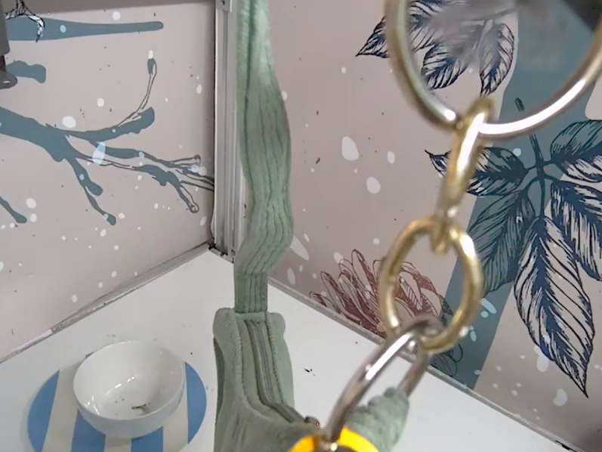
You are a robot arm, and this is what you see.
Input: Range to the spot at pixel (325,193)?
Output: About 83.7 cm.
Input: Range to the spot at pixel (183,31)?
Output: About 81.0 cm.
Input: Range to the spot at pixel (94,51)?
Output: About 71.4 cm.
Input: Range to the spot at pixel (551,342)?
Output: About 67.6 cm.
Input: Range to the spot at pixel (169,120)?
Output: About 85.2 cm.
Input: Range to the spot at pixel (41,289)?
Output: About 75.3 cm.
